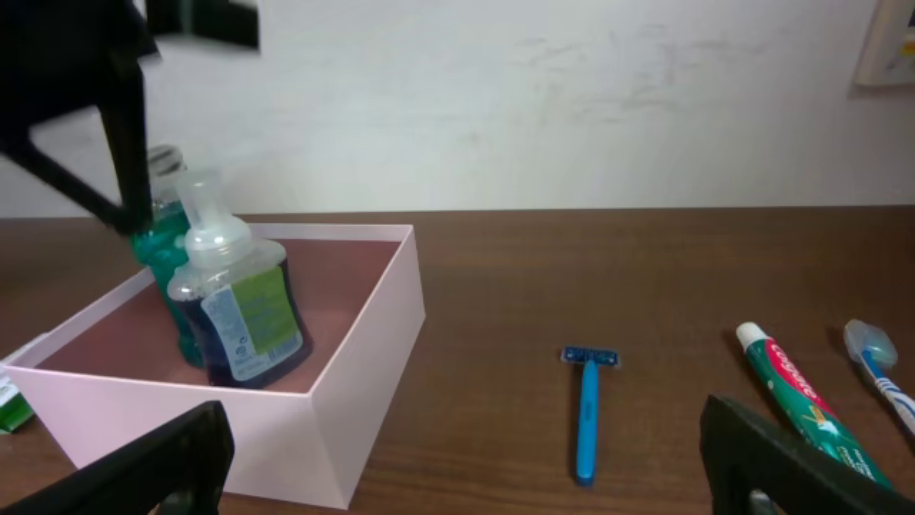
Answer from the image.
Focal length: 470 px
Relative to my fingertips, how far to the side is the pump bottle seen at (235,309) in inches?
6.2 inches to the left.
Still short of the pump bottle seen at (235,309) after the jaws advance 4 inches straight ahead?
Yep.
